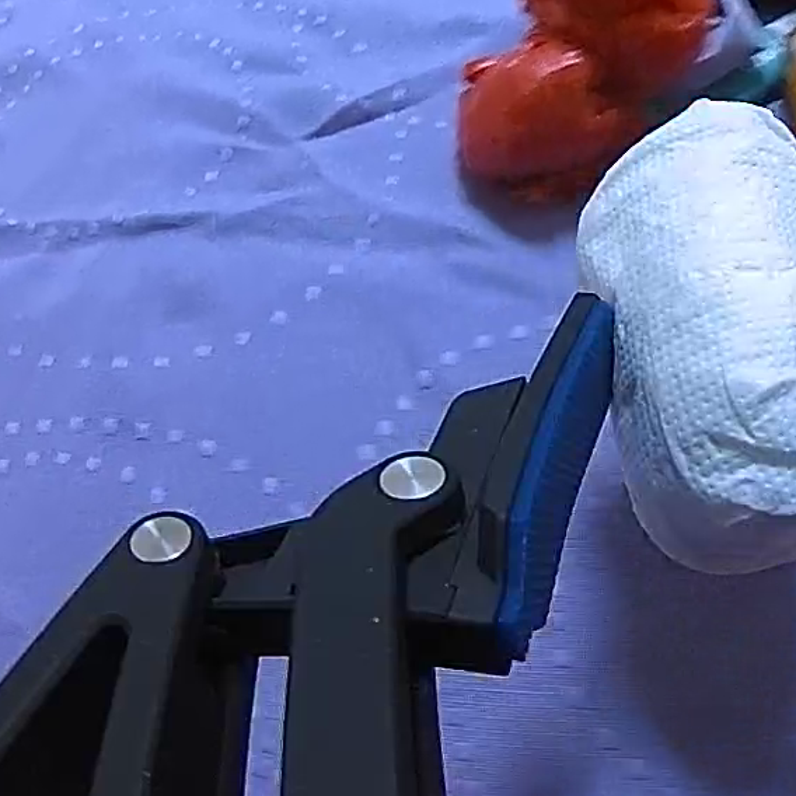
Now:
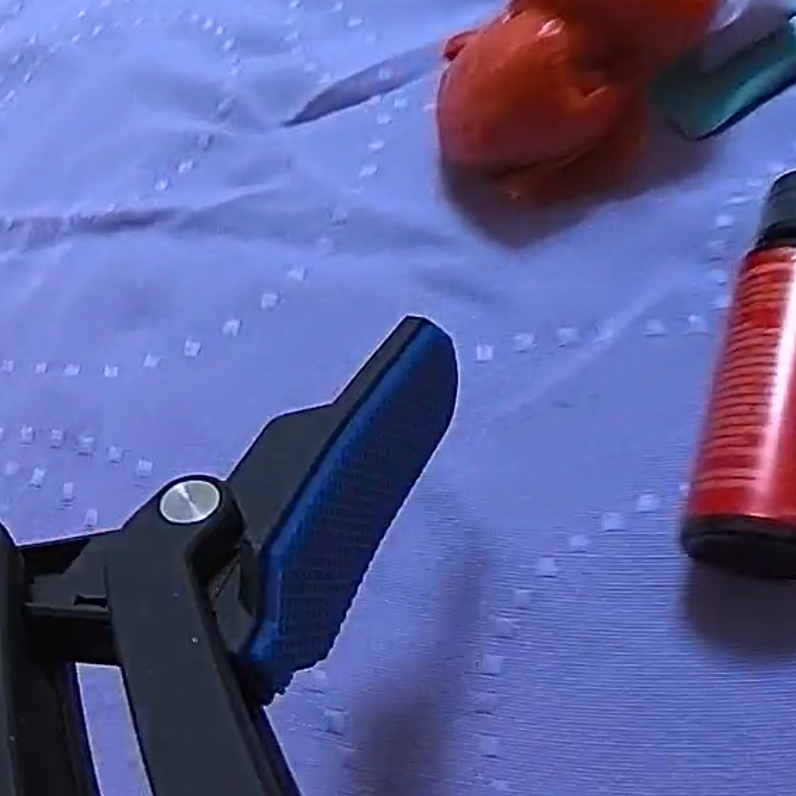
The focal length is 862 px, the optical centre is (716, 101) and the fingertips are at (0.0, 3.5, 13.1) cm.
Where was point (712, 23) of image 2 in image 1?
[698, 56]
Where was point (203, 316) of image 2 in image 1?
[250, 308]
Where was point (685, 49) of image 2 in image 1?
[677, 78]
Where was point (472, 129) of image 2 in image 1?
[500, 144]
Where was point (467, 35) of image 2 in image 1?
[484, 61]
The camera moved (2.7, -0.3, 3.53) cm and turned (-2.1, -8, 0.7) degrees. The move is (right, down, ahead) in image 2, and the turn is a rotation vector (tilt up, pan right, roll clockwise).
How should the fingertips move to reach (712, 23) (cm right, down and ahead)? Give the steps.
In image 1: (698, 56)
Lens distortion: small
Without the rotation = (698, 56) rotated by (2.1, 8, -0.7) degrees = (818, 23)
Disparity in x = 818 - 712 = 106 px
Pixels from centre = 818 - 716 = 102 px
Depth = (focal length · move right - pixels from centre · move ahead) / disparity = (862 · 2.7 - 102 · 3.53) / 106 = (2327.4 - 360.06) / 106 = 1967.34 / 106 = 18.6 cm
Right of the camera = (x - centre x) · depth / focal length = (712 - 716) · 18.6 / 862 = -0.1 cm
Down from the camera = (y - centre y) · depth / focal length = (23 - 101) · 18.6 / 862 = -1.7 cm
Offset = (right, down, depth) - fingertips = (-0.1, -1.7, 18.6) - (0.0, 3.5, 13.1) = (-0.1, -5.2, 5.5) cm
Between the fingers? no
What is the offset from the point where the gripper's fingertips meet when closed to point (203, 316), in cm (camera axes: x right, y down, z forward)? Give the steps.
In image 1: (250, 308)
Lens distortion: too large to triangulate
Depth by eye ≈ 15.6 cm
Right of the camera ≈ -10.9 cm
Down from the camera ≈ 4.6 cm
Offset = (right, down, depth) - fingertips = (-10.9, 4.6, 15.6) - (0.0, 3.5, 13.1) = (-10.9, 1.1, 2.5) cm
Between the fingers? no
